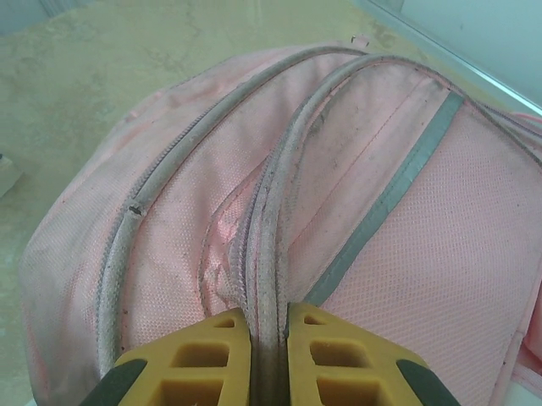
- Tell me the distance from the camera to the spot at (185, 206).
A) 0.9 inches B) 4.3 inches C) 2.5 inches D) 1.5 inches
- B) 4.3 inches
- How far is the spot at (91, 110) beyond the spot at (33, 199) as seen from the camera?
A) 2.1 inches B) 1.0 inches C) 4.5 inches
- A) 2.1 inches
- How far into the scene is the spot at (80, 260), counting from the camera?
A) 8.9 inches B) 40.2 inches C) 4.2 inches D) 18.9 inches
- C) 4.2 inches
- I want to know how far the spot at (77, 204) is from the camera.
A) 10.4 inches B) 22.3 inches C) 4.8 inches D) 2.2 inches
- C) 4.8 inches
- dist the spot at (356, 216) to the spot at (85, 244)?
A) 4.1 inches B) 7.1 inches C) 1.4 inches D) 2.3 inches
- A) 4.1 inches
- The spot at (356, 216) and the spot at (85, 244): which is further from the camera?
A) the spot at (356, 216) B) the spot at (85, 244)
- A) the spot at (356, 216)
